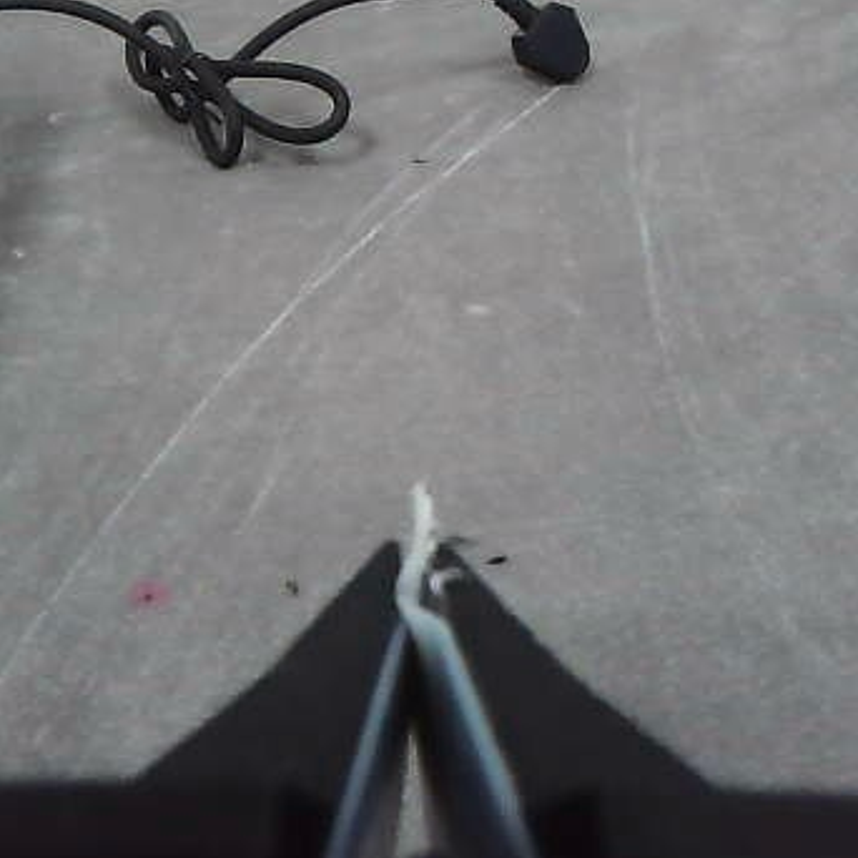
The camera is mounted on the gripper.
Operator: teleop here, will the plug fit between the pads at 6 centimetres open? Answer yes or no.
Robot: yes
